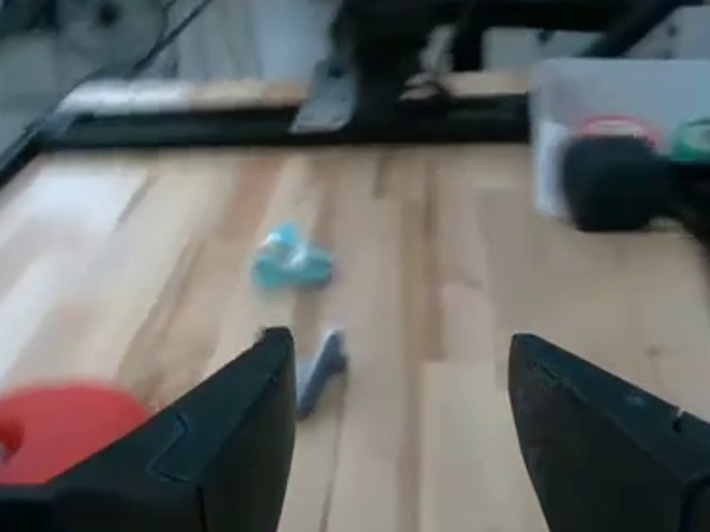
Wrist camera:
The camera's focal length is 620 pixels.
<question>Which is farther out, the surface at x=83, y=525 or the surface at x=136, y=307?</question>
<answer>the surface at x=136, y=307</answer>
<question>The surface at x=351, y=201 — depth?</question>
<answer>approximately 52.5 cm</answer>
<question>nearer the camera? the surface at x=431, y=316 or the surface at x=22, y=165</question>
<answer>the surface at x=431, y=316</answer>
<question>What's the camera depth reading for the surface at x=555, y=309?</question>
<answer>approximately 40.5 cm</answer>
<question>780 cm: is the surface at x=102, y=46 farther than that from the camera? Answer yes or no.</question>
<answer>no</answer>
<question>How much is the distance from the surface at x=431, y=316 to the surface at x=136, y=307?</question>
<answer>approximately 20.6 cm</answer>
<question>Distance, the surface at x=555, y=309 to the surface at x=22, y=165?</question>
<answer>approximately 52.9 cm</answer>
<question>Could you work out the distance between the surface at x=102, y=46 and the surface at x=83, y=525?</question>
<answer>approximately 362.6 cm</answer>
